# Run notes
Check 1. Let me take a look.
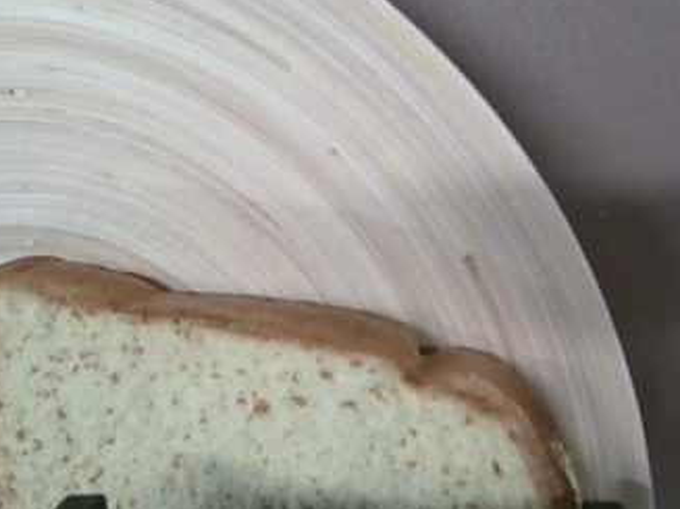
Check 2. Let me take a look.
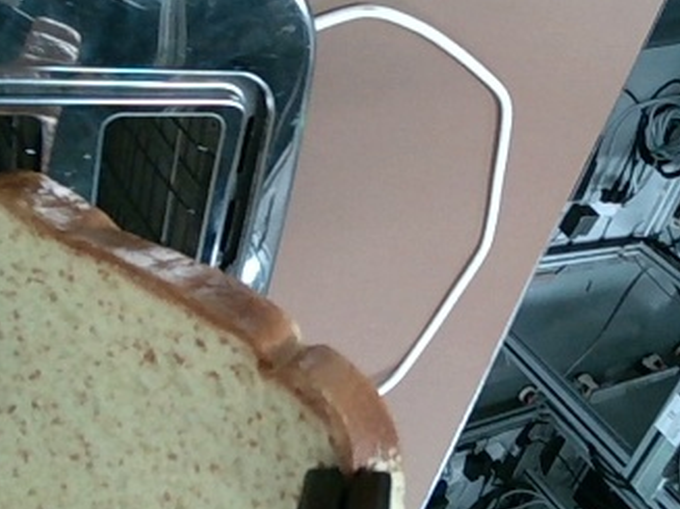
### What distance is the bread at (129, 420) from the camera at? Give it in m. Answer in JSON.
{"value_m": 0.199}

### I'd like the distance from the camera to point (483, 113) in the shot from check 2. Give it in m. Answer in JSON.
{"value_m": 0.567}

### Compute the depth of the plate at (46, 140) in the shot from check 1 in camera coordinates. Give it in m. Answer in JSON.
{"value_m": 0.192}

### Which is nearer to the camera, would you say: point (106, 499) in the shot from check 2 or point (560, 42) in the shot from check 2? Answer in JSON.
{"value": "point (106, 499) in the shot from check 2"}

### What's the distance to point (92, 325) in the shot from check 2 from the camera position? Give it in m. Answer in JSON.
{"value_m": 0.200}

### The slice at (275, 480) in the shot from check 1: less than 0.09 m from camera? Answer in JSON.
{"value": false}

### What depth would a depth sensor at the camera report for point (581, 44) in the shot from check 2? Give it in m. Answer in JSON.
{"value_m": 0.575}

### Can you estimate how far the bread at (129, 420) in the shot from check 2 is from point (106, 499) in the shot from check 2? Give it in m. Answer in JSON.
{"value_m": 0.026}

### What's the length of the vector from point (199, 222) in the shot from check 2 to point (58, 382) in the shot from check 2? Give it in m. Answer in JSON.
{"value_m": 0.080}

